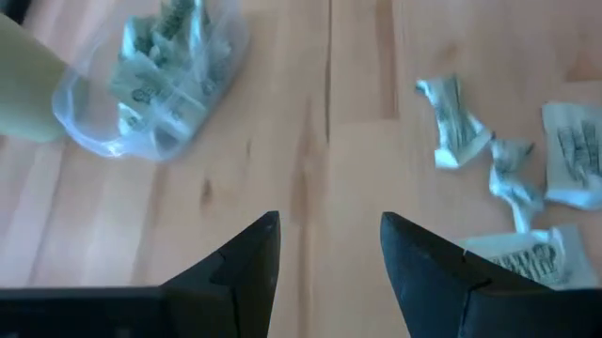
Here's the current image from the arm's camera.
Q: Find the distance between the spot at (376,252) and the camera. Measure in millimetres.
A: Depth: 164 mm.
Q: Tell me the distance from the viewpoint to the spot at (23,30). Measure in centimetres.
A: Approximately 23.2 cm.
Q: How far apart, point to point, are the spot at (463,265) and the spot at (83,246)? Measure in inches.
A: Somewhere around 9.9 in.
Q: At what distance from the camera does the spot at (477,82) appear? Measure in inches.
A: Close to 7.0 in.
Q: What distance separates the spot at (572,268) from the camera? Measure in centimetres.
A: It's roughly 13.6 cm from the lens.
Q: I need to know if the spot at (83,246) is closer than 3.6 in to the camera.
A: Nope.
